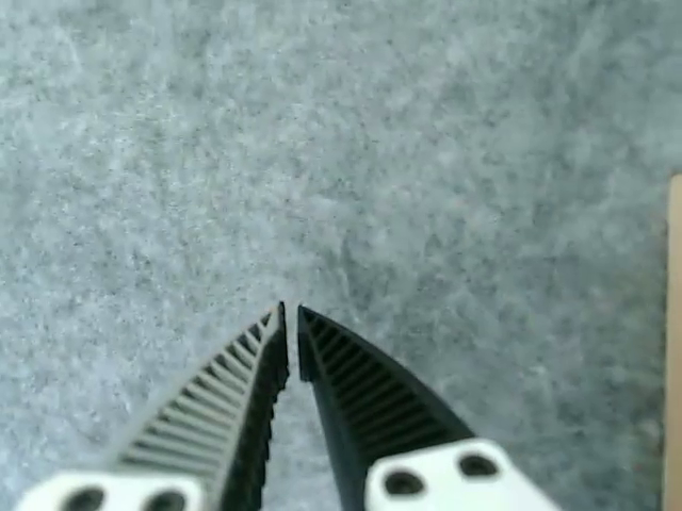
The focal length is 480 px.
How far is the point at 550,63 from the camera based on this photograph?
15.1 cm

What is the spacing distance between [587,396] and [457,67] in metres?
0.109

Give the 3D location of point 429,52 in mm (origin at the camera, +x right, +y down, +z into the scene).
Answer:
(30, -68, 159)

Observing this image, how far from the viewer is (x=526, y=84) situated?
0.151m

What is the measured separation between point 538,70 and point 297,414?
0.134 meters

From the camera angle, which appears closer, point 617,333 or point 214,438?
point 214,438

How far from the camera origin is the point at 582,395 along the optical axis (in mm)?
141

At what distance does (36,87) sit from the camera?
0.188m

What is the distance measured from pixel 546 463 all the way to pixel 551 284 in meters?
0.053

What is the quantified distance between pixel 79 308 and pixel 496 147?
0.510ft

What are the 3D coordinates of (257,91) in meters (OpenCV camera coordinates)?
(-0.029, -0.060, 0.170)

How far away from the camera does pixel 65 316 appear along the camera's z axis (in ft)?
0.581

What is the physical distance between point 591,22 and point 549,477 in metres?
0.139

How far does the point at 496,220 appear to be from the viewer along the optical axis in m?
0.150

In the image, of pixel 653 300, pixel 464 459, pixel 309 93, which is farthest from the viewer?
pixel 309 93

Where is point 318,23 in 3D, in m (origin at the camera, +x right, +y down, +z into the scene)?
(-0.008, -0.082, 0.168)

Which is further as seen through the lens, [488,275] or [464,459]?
[488,275]

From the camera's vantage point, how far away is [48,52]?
0.188 m

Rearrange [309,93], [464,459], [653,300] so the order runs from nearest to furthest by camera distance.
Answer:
[464,459] → [653,300] → [309,93]

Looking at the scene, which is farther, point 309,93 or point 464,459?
point 309,93

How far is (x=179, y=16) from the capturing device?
0.588ft

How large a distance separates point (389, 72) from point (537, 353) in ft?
0.333

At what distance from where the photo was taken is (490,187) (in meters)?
0.151
